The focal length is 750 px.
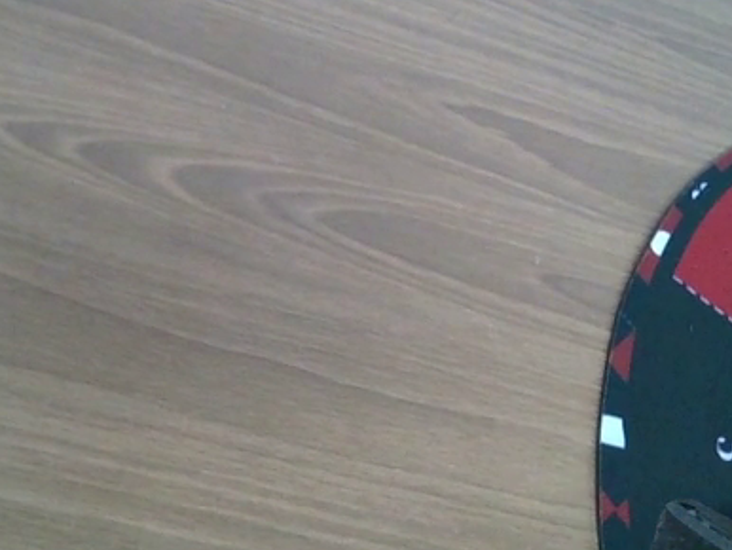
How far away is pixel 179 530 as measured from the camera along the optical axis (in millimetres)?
230

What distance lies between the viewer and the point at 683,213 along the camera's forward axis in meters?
0.356

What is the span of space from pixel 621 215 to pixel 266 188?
0.532 feet

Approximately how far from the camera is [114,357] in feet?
0.803

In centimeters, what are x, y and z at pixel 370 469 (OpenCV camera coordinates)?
(0.1, 6.8, 26.0)

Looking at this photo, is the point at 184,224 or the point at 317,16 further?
the point at 317,16

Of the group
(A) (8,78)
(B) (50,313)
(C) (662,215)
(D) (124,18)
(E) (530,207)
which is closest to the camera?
(B) (50,313)

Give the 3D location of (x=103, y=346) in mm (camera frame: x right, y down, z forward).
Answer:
(-89, 24, 245)

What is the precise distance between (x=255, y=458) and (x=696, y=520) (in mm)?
180

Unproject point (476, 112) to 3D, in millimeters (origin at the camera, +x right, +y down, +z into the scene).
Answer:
(49, -73, 343)

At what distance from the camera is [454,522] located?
0.262 metres

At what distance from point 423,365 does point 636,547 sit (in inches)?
3.98

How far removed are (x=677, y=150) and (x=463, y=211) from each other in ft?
0.420

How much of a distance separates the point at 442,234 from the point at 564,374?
7.3 centimetres

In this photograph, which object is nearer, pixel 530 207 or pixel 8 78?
pixel 8 78

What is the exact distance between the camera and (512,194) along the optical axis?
33.0 cm

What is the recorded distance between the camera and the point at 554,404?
29.5cm

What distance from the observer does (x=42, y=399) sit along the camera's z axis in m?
0.232

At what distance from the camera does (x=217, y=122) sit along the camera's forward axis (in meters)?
0.295

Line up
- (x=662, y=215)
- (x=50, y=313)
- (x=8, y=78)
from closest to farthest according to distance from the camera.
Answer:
(x=50, y=313) → (x=8, y=78) → (x=662, y=215)

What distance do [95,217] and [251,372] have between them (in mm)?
80

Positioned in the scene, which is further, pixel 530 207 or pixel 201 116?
pixel 530 207

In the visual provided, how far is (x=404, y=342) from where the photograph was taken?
28.4 centimetres
